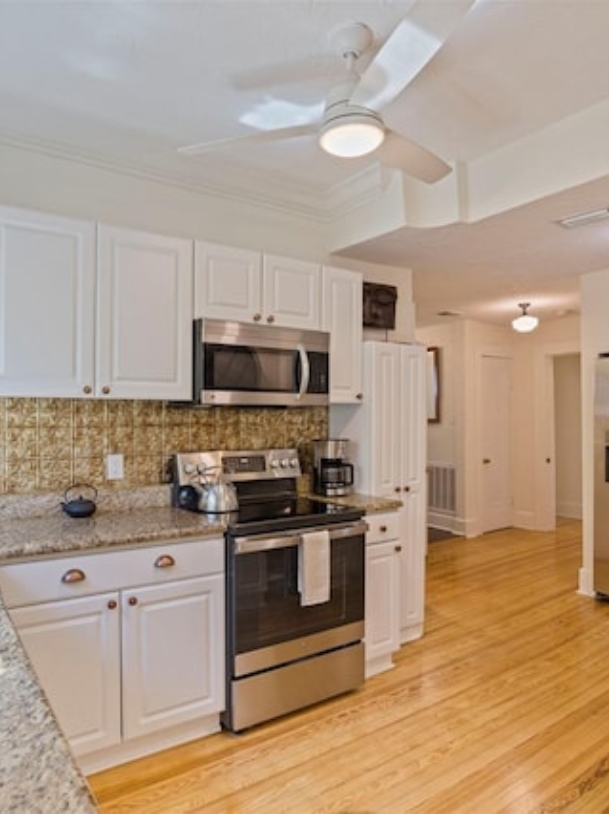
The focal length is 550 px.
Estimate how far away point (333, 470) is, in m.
3.209
